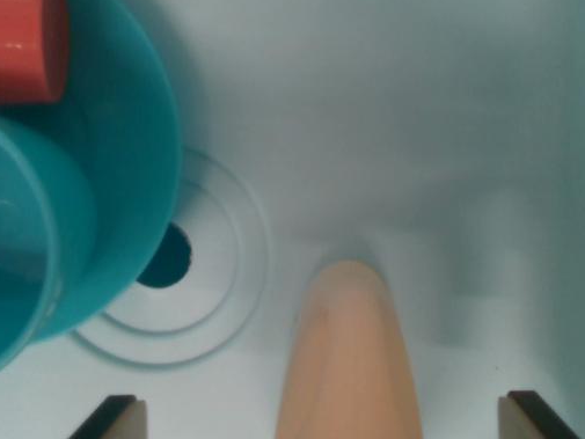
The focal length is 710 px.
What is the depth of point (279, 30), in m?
0.174
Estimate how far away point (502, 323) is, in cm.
18.2
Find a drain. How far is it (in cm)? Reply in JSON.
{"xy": [174, 317], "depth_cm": 18.3}
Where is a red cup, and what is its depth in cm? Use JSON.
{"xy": [9, 36], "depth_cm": 14.2}
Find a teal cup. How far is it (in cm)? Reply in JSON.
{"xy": [22, 204], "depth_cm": 17.4}
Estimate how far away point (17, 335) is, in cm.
14.5
